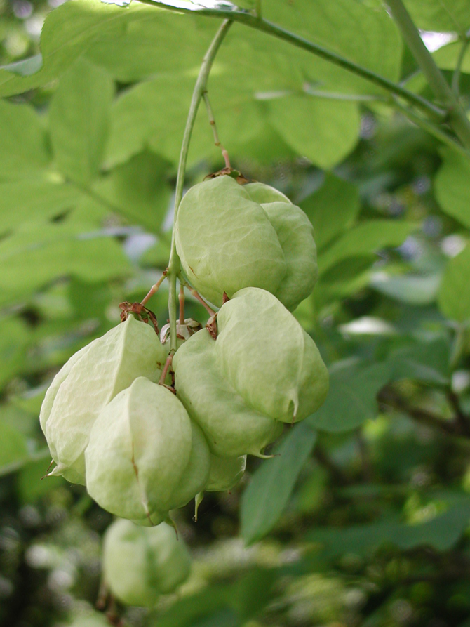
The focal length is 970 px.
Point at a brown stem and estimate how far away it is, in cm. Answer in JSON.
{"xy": [215, 130], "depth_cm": 22.7}
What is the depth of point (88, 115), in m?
0.334
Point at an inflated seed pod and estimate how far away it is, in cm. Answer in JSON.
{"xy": [250, 374], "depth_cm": 19.2}
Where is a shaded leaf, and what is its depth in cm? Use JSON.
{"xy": [80, 121], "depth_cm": 33.4}
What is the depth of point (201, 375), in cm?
19.9
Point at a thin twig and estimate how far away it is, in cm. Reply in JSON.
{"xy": [182, 168], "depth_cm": 21.7}
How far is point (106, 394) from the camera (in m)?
0.201
